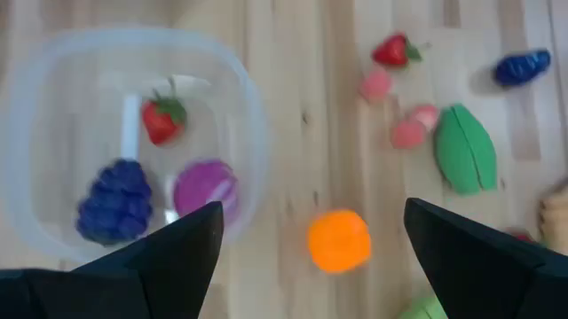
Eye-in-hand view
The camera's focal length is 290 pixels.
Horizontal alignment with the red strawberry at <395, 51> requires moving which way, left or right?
right
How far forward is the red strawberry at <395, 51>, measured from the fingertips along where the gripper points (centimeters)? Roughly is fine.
20
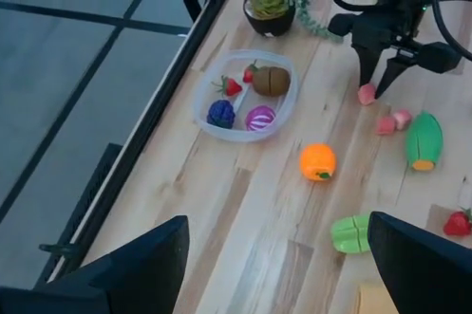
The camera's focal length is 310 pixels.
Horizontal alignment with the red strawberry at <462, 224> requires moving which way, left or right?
right
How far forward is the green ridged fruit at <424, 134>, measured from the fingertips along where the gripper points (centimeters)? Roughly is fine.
33
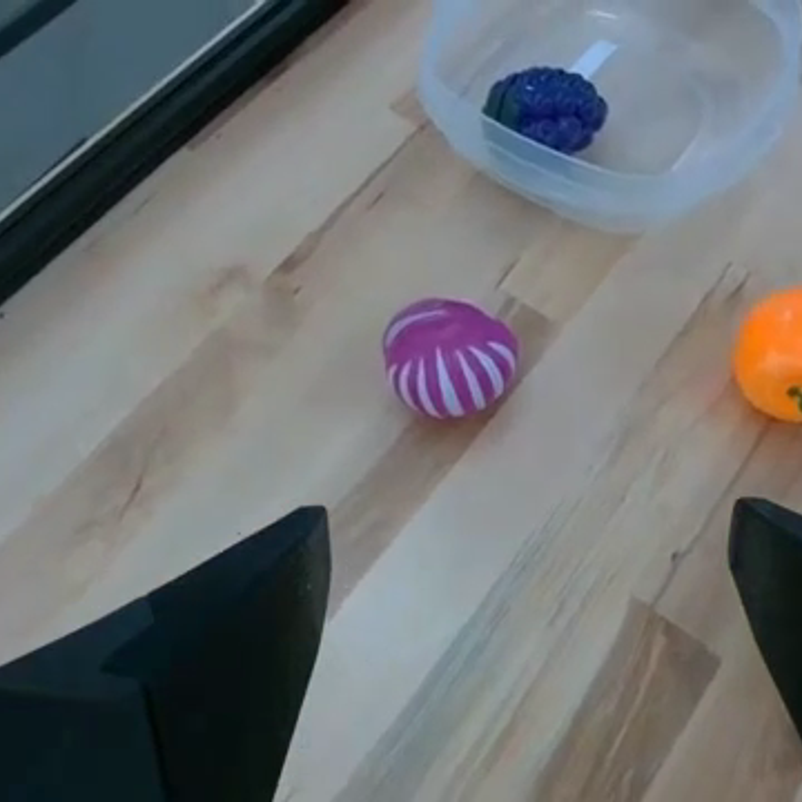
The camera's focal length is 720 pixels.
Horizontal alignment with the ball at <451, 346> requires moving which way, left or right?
left
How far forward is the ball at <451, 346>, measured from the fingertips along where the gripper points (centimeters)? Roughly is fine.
18
